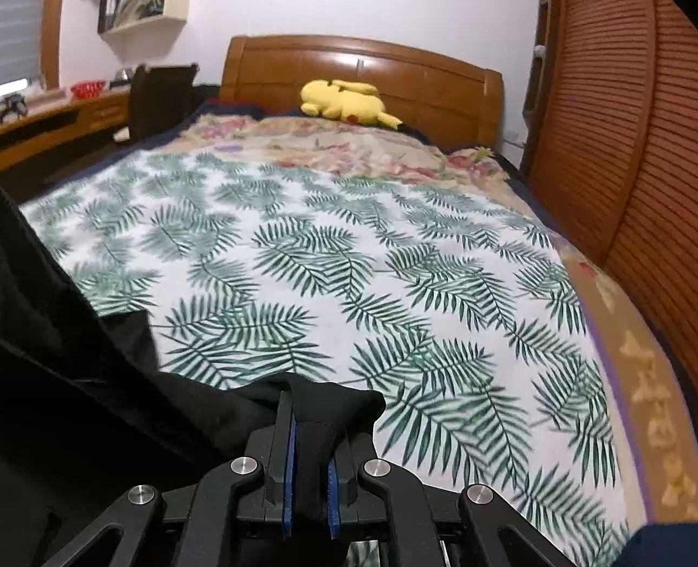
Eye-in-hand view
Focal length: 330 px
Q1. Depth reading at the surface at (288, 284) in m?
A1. Maybe 0.410 m.

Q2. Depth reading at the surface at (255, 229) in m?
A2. Maybe 0.521 m.

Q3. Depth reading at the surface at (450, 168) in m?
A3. Maybe 1.171 m.

